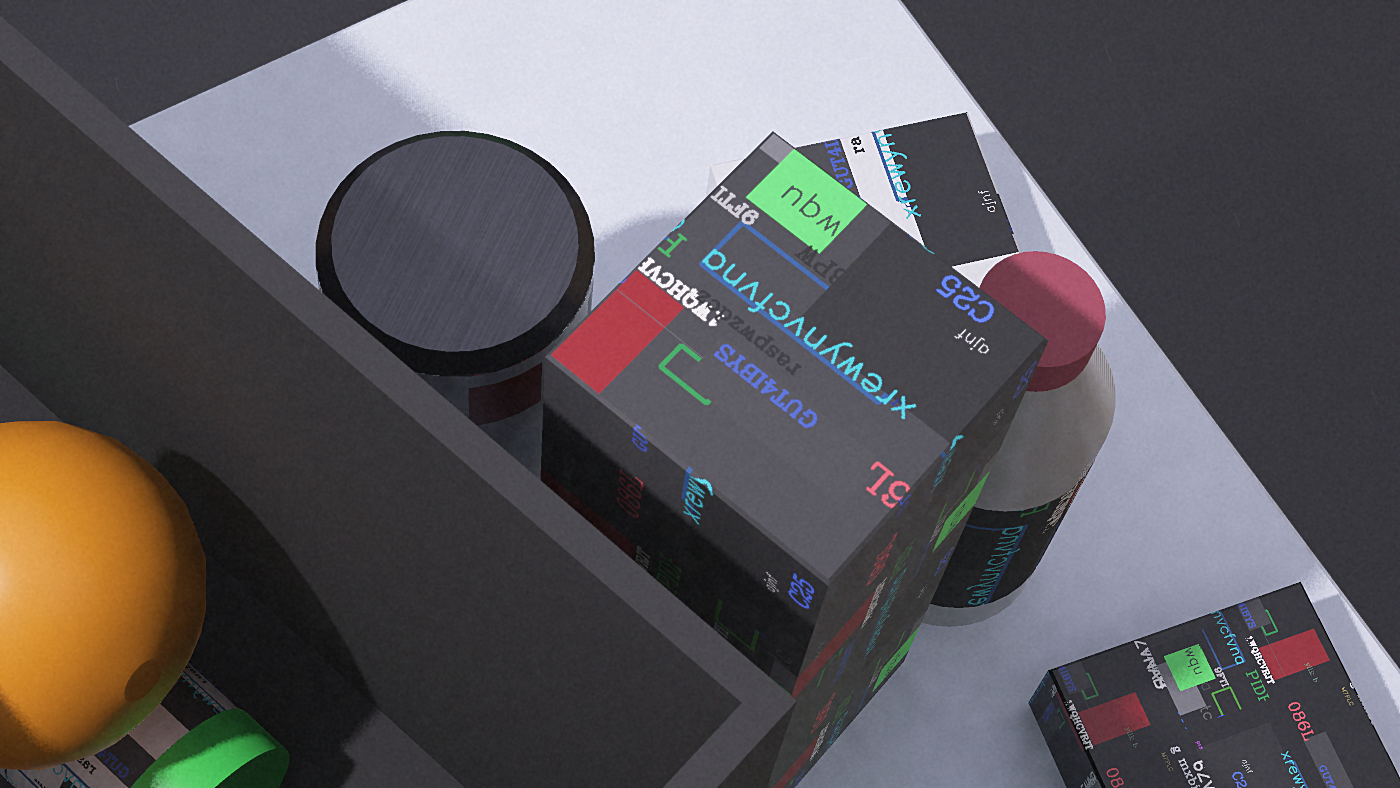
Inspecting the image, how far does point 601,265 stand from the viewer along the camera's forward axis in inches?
28.12

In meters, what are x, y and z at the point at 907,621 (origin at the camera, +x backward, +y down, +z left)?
(-0.612, 0.057, -0.052)

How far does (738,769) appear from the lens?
429mm

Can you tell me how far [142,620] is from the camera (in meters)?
0.537

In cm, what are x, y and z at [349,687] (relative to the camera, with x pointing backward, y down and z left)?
(-65.0, 7.8, 9.3)

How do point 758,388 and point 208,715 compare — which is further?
point 208,715

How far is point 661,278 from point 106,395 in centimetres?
19.0

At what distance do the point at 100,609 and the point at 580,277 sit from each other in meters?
0.134

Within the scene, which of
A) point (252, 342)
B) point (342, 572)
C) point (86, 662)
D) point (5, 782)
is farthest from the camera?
point (5, 782)

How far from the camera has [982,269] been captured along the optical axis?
691 millimetres

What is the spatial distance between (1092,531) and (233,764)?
9.84 inches

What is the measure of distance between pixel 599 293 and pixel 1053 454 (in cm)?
17.6

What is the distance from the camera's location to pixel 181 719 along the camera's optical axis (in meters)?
0.592

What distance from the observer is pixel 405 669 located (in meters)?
0.594

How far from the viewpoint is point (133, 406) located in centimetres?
60.2

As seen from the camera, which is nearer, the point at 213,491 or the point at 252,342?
the point at 252,342

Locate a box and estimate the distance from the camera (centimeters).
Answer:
(789,428), 47.8 centimeters

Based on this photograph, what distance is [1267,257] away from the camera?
5.454ft
